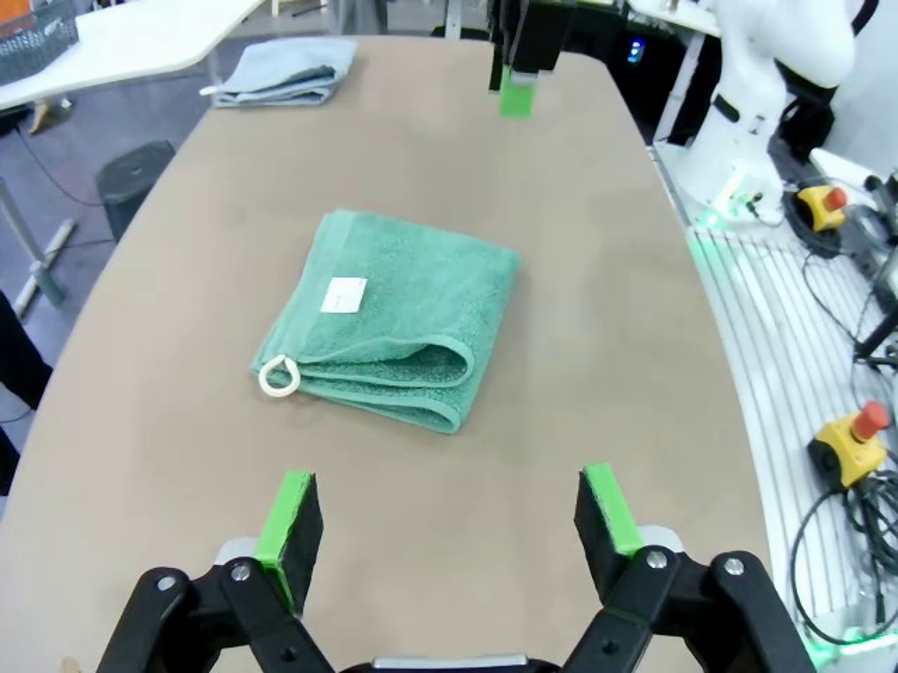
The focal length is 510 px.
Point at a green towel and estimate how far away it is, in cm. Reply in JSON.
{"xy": [407, 358], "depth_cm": 37.0}
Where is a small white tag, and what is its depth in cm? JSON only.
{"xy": [344, 290], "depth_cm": 39.4}
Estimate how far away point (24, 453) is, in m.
0.306
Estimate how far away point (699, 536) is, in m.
0.317
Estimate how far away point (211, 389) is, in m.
0.360
